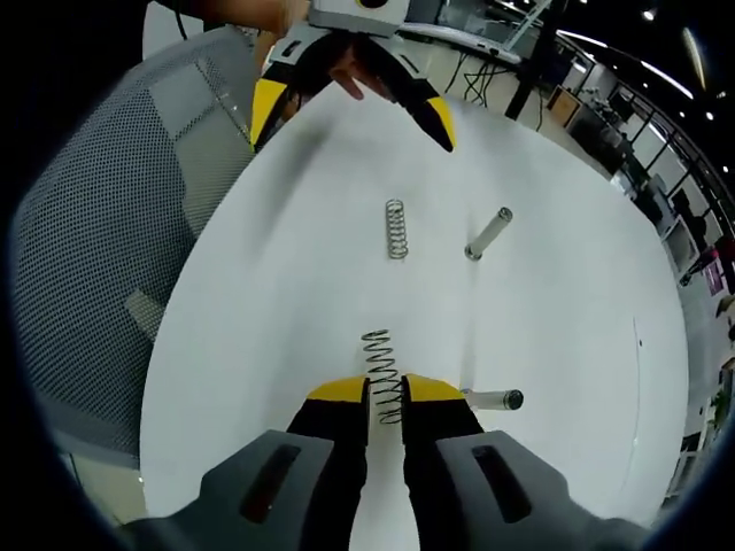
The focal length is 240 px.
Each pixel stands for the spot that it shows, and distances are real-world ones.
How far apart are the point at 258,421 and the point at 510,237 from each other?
0.891 feet

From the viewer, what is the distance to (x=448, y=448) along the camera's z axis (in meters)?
0.054

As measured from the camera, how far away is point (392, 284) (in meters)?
0.179

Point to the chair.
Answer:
[128, 230]

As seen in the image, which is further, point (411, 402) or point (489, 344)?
point (489, 344)

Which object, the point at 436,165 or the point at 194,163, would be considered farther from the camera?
the point at 436,165

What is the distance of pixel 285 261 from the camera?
0.572 ft

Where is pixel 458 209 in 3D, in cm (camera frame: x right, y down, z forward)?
(8.1, -6.2, 22.9)

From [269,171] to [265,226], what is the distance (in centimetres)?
7.4

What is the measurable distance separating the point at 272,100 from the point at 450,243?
0.586ft

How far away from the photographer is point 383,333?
160 millimetres

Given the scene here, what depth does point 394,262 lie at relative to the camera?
0.188m

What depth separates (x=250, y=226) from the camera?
0.184m

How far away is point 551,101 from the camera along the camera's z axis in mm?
2997

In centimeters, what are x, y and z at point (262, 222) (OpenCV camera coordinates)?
(-9.8, -4.2, 18.8)

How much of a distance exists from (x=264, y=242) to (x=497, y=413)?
0.223m

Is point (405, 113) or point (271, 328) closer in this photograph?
point (271, 328)

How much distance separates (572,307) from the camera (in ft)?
0.648
